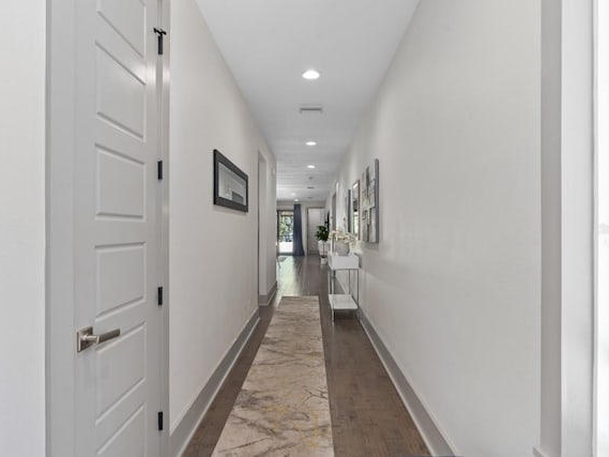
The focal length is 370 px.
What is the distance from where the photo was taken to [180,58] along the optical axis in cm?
207

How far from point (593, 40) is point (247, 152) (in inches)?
143

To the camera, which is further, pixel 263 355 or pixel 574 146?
pixel 263 355

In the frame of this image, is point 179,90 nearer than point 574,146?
No

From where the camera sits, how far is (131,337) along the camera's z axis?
1.52 metres

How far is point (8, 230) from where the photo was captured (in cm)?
94

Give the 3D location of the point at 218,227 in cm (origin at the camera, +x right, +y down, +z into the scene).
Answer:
(-69, -1, 295)

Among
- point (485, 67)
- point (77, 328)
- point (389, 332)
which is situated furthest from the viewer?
point (389, 332)

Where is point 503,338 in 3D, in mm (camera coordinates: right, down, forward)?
(711, 394, 1293)

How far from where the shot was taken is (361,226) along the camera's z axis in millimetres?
4828

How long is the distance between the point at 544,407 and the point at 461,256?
73 cm

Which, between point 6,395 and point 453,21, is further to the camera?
point 453,21

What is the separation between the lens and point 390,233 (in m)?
3.24

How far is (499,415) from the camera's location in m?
1.32

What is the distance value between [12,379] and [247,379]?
2.22m

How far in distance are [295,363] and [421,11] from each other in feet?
9.55

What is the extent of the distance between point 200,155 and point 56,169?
1409 millimetres

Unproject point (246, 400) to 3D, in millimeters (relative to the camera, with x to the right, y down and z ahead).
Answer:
(-409, 1222, 2599)

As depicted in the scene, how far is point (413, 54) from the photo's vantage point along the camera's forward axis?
2453mm

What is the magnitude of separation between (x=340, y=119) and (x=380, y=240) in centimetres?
187

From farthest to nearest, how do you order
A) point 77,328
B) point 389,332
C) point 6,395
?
point 389,332, point 77,328, point 6,395

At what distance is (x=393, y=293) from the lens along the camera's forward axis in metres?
3.08

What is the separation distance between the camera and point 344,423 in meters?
2.31
